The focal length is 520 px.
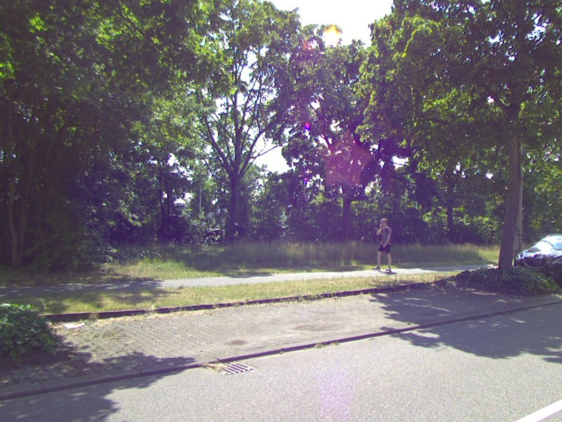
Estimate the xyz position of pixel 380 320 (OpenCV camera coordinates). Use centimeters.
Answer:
(180, 190, 922)

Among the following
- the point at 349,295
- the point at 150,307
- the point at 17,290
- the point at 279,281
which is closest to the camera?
the point at 150,307

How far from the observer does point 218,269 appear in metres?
16.3

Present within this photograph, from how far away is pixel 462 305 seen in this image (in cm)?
1129

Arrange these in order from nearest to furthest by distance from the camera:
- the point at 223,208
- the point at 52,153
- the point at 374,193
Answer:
the point at 52,153
the point at 223,208
the point at 374,193

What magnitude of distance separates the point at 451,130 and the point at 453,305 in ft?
17.3

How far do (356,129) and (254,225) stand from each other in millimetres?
16173

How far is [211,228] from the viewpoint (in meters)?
28.6

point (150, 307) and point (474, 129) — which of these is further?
point (474, 129)

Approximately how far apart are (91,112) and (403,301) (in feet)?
27.2

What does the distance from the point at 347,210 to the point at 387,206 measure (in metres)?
6.08

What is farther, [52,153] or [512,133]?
[52,153]

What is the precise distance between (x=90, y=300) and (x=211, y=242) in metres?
18.8

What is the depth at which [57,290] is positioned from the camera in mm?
10848

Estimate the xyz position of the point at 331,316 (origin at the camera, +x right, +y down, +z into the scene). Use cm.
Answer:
(95, 187, 950)

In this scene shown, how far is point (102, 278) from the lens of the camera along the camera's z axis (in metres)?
13.0

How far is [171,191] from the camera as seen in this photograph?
29633 mm

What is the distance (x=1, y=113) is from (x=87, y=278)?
548 centimetres

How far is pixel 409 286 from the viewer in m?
13.6

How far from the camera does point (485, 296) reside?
12696 mm

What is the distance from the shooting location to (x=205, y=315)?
360 inches

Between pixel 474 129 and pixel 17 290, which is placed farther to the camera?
pixel 474 129

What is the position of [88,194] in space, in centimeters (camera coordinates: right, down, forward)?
(-589, -47, 1633)
